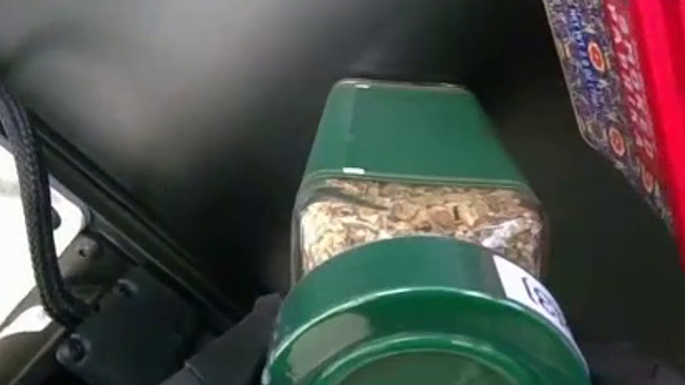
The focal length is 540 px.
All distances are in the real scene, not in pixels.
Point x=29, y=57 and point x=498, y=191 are 15.9 cm apart.
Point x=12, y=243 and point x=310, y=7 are 12.3 cm apart.
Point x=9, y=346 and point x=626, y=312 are 20.4 cm apart.
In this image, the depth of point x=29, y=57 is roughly 17.5 cm.
